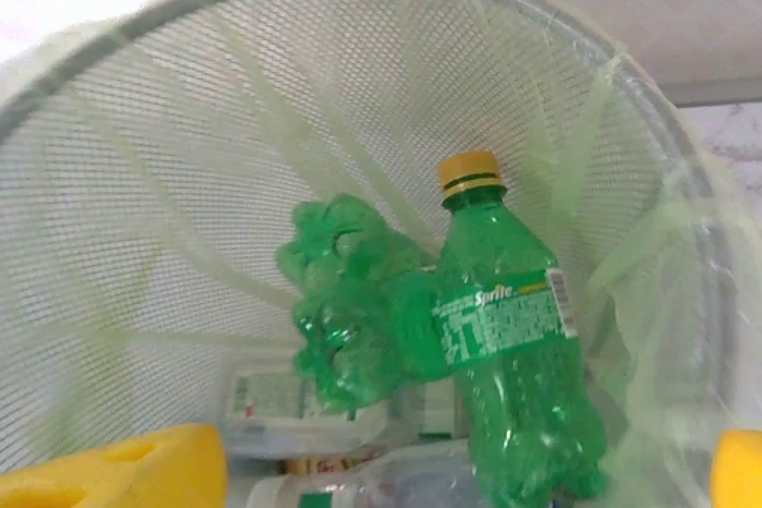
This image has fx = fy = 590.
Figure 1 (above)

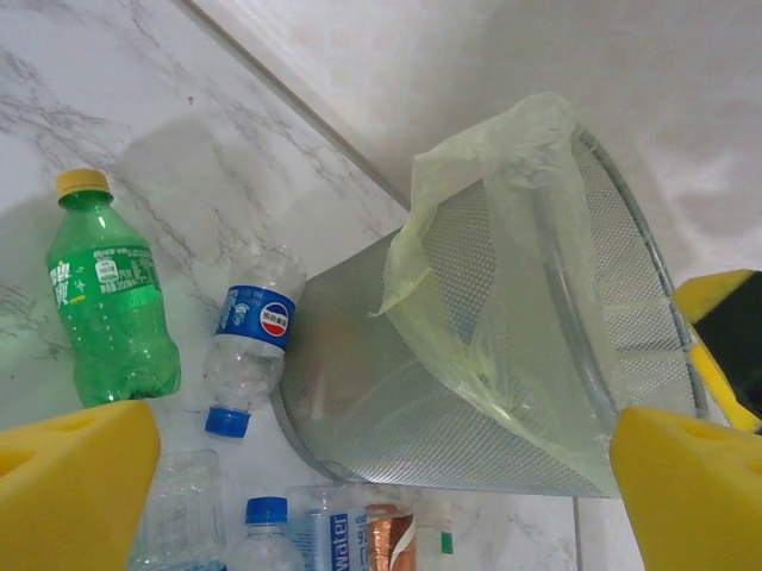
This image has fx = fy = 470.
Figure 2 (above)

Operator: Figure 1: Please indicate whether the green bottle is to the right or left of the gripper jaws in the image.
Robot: Right
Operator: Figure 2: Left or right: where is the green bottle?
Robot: Left
